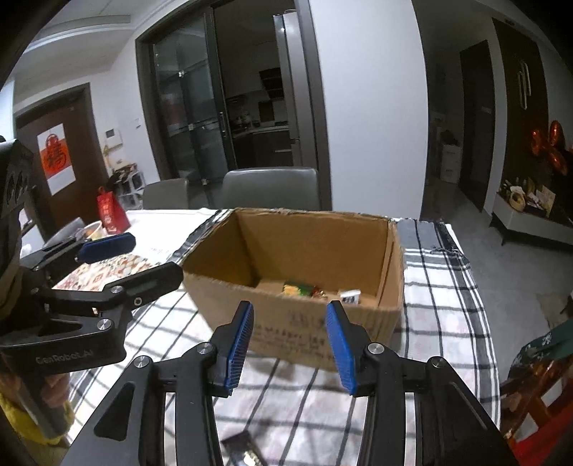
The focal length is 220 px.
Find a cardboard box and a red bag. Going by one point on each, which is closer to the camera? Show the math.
Cardboard box: at (257, 250), depth ≈ 36.5 cm
Red bag: at (112, 214), depth ≈ 69.1 cm
Depths: 36.5 < 69.1
Answer: cardboard box
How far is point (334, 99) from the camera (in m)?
1.02
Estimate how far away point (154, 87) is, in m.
1.31
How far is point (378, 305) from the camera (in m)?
0.32
